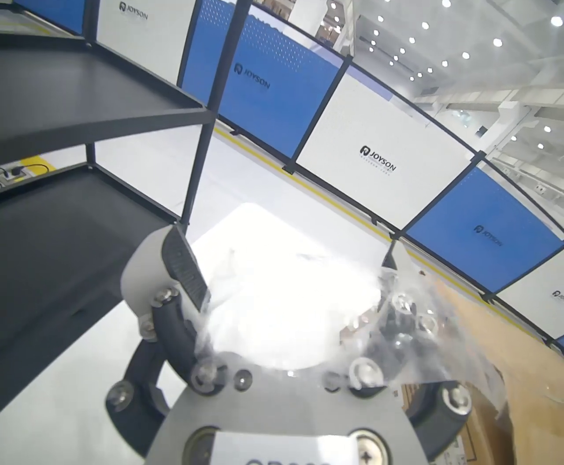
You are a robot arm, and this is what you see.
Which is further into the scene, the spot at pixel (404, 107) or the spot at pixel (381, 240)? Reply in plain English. That's the spot at pixel (381, 240).
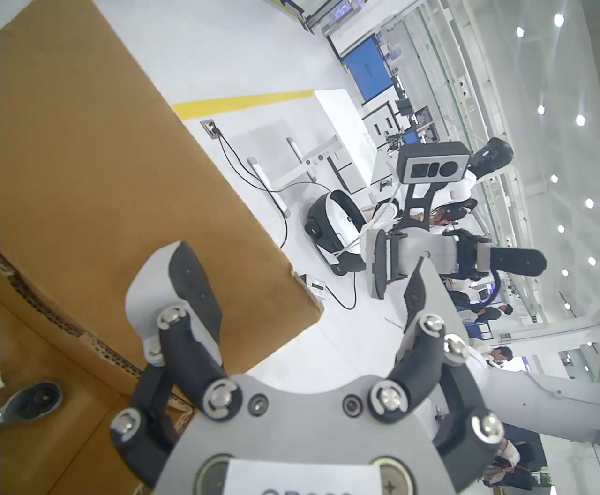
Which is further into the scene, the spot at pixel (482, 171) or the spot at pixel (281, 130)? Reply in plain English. That's the spot at pixel (281, 130).
